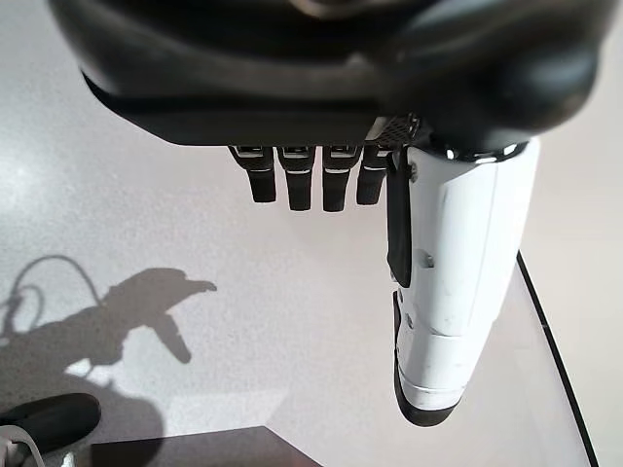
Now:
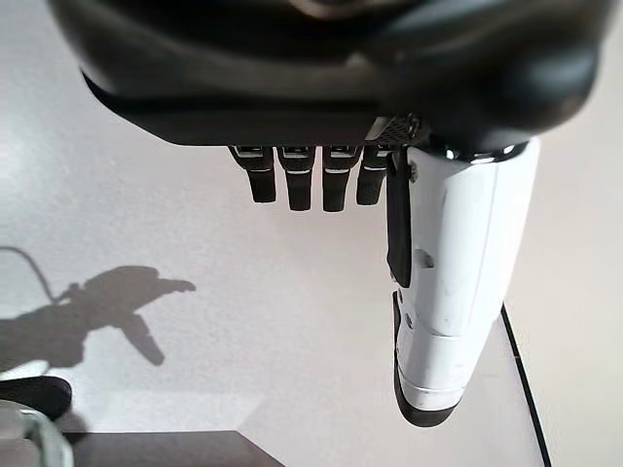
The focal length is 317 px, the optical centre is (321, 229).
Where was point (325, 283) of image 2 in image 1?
[340, 273]
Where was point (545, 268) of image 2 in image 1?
[570, 234]
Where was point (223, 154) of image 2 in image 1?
[223, 154]
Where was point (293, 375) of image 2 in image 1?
[315, 366]
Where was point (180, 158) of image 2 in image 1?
[182, 162]
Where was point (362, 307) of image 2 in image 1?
[380, 293]
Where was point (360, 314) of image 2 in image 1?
[379, 300]
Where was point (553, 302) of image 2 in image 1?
[580, 269]
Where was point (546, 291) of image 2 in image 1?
[572, 258]
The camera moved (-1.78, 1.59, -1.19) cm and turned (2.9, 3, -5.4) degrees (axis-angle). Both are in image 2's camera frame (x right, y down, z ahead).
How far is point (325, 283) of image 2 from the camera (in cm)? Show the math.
Match in image 1: (340, 273)
Lens distortion: small
Corrected for the turn = (340, 273) rotated by (-2.9, -3, 5.4) degrees = (318, 290)
Disparity in x = 318 - 325 = -7 px, too small to triangulate
Estimated depth: about 86.7 cm
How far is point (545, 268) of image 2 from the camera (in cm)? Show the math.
Match in image 1: (570, 234)
Lens distortion: small
Corrected for the turn = (570, 234) rotated by (-2.9, -3, 5.4) degrees = (543, 271)
Disparity in y = 271 - 268 = 3 px, too small to triangulate
Estimated depth: about 130.9 cm
